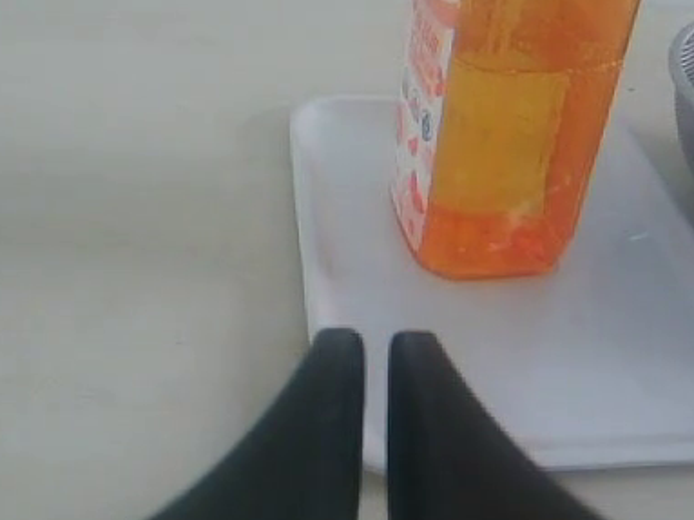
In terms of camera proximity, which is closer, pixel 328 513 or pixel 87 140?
pixel 328 513

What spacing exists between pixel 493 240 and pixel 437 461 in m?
0.320

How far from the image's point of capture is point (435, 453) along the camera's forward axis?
0.269 ft

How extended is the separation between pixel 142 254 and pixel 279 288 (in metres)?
0.066

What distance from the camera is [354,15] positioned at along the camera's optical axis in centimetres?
62.3

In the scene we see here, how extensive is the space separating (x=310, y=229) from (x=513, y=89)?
12.9 centimetres

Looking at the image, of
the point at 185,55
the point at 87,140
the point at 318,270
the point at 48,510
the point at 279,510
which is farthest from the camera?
the point at 185,55

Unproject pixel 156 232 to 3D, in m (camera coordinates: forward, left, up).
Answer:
(0.421, 0.088, 0.013)

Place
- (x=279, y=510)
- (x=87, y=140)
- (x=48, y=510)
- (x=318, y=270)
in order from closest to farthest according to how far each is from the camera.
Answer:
(x=279, y=510) < (x=48, y=510) < (x=318, y=270) < (x=87, y=140)

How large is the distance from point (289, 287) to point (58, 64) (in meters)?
0.240

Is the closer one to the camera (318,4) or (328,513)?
(328,513)

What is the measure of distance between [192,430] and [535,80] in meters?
0.185

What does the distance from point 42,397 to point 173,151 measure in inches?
6.75

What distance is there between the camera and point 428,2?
0.360 metres

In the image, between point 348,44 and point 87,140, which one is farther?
point 348,44

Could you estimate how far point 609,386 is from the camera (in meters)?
0.362

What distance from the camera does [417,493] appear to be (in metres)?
0.076

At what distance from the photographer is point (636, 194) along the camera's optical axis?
18.50 inches

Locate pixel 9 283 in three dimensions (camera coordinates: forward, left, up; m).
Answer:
(0.388, 0.142, -0.009)

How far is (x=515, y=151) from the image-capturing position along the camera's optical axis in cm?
36.5

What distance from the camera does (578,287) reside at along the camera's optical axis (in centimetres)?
40.8

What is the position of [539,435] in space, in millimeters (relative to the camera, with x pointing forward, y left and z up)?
(340, -72, -66)

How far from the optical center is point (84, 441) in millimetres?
328
